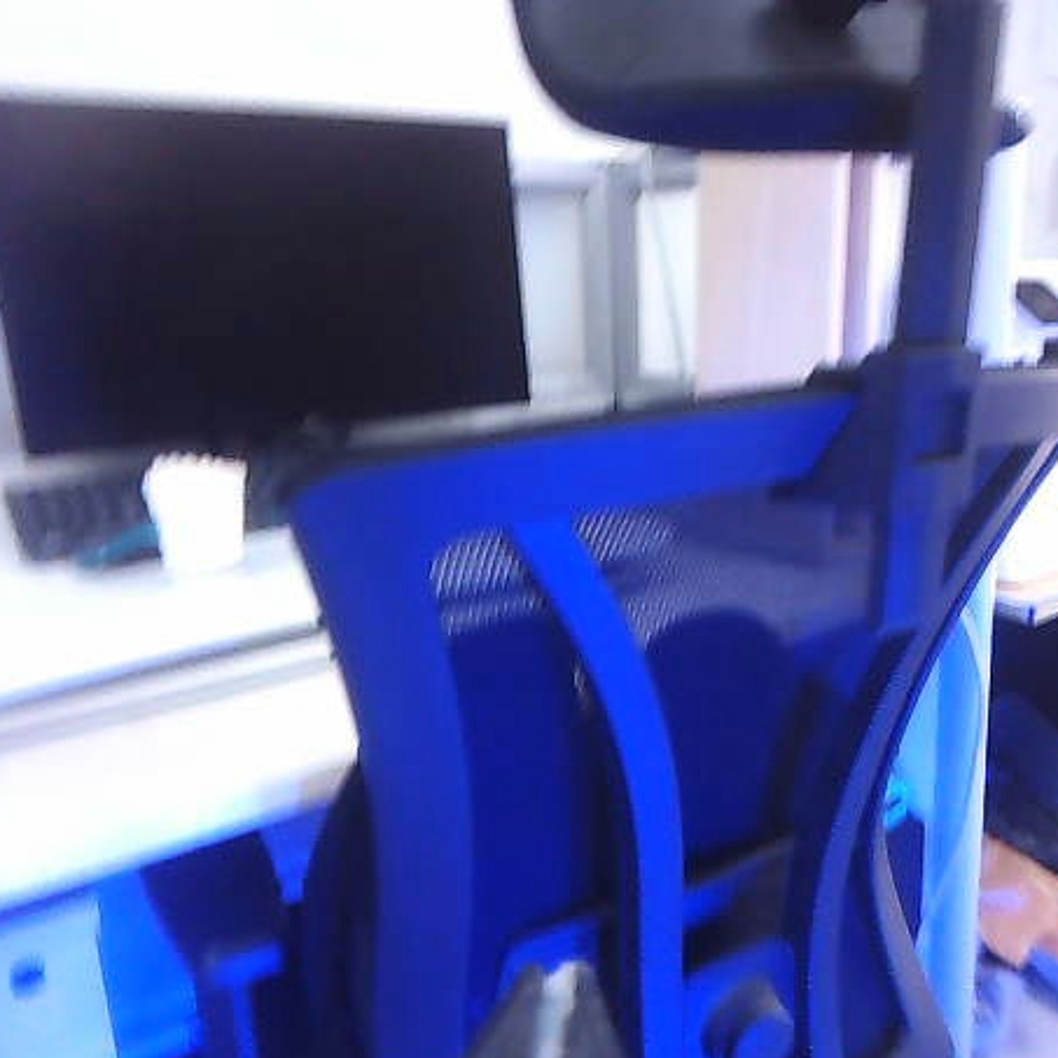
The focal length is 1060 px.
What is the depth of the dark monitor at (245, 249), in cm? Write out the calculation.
Physical size ≈ 31.7 cm
Edges: (243, 109), (248, 445)
Size in the image = sqrt((248 - 243)^2 + (445 - 109)^2) = 336 px
Distance = focal length * physical size / size in the image = 1060 * 31.7 / 336 = 100.0 cm
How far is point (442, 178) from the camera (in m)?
1.110
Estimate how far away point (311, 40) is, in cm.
112.6
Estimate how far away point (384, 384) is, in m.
1.136
